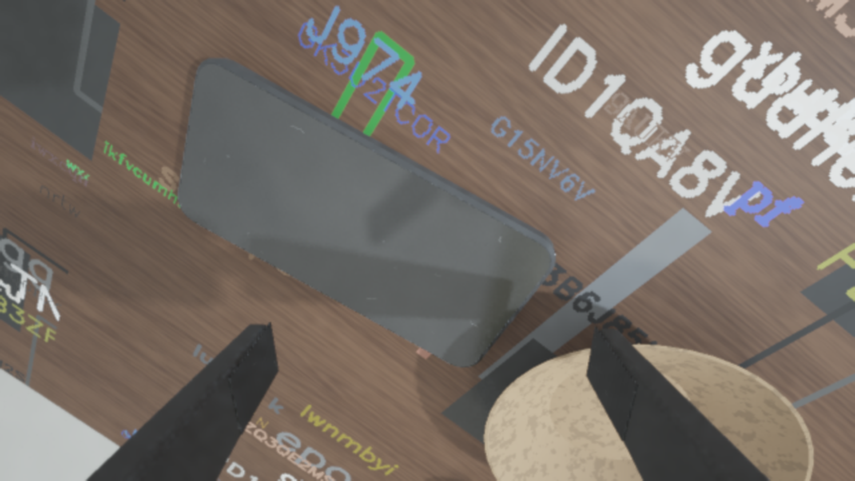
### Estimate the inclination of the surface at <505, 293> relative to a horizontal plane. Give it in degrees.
0°

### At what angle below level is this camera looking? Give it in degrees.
62°

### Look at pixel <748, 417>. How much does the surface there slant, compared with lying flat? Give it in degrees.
40°

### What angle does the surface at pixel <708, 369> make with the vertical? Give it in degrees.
49°

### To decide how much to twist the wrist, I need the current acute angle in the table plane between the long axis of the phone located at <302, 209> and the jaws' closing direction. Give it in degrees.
26°

